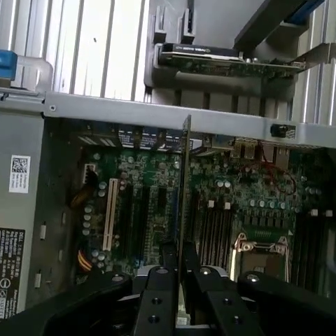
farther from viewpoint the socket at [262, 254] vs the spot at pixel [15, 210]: the socket at [262, 254]
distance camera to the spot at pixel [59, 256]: 271 millimeters
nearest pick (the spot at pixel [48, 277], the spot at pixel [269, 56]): the spot at pixel [48, 277]
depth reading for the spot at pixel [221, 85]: 377 millimeters
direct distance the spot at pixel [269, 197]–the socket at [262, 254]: 76 millimeters
